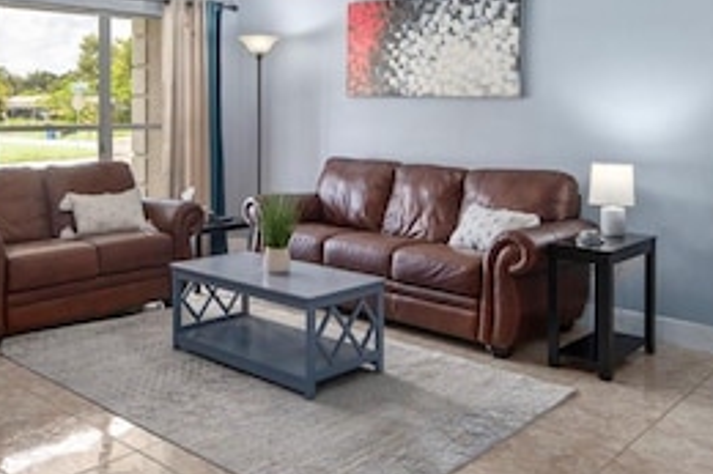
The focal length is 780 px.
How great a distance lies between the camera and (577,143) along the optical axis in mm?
5013

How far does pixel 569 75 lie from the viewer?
4.97 m

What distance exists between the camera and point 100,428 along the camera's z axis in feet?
10.7

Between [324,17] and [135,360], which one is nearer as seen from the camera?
[135,360]

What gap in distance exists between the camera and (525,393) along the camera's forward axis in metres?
3.81

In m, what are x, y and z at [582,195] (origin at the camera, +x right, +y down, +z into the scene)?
(1.37, -0.28, 5.02)

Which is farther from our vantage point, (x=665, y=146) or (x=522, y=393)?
(x=665, y=146)

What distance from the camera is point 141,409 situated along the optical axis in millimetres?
3440

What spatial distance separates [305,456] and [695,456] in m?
1.47

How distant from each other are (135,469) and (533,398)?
5.85 ft

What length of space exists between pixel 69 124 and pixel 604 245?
12.7 ft

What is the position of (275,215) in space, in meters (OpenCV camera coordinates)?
(-0.43, -0.13, 4.04)

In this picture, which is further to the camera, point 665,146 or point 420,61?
point 420,61

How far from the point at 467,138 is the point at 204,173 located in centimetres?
222

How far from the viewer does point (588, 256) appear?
13.3ft

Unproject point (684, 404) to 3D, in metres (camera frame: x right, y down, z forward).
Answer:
(1.43, 0.71, 3.81)

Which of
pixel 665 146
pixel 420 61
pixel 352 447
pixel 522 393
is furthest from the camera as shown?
pixel 420 61

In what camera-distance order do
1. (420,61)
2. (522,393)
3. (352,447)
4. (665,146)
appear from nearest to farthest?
(352,447)
(522,393)
(665,146)
(420,61)

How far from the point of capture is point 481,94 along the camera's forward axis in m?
5.32

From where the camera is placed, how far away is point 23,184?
4.94 m

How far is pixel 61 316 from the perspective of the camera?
14.8ft

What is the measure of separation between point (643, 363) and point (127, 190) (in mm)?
3389

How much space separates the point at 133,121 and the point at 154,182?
535 mm
